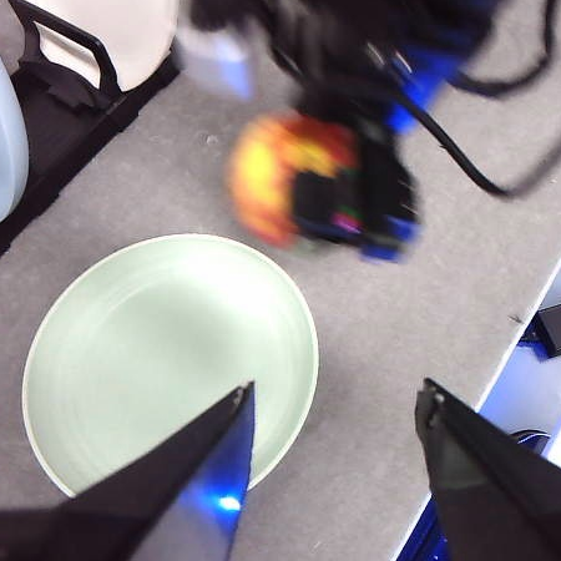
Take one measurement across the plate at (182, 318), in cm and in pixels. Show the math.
Actual size ≈ 20.0 cm
Edges: (25, 369), (317, 356)
Size in pixels = sqrt((317 - 25)^2 + (369 - 356)^2) = 292 px
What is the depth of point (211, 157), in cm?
48.6
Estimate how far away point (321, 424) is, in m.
0.392
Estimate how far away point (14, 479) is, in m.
0.384
